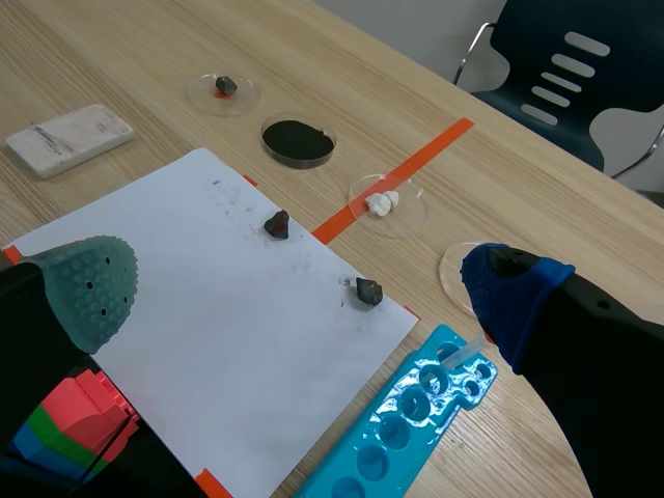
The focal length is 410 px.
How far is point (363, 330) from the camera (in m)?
0.355
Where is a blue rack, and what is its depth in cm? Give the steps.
Position in the image: (379, 457)
Edges: (367, 407), (428, 457)
Size in pixels = √((428 − 367)² + (457 − 407)²) = 79 px
Actual size ≈ 4.5 cm
Distance = focal length × actual size / size in pixels = 410 × 4.5 / 79 = 23.4 cm
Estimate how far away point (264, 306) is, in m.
0.352
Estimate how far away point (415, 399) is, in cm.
25.7
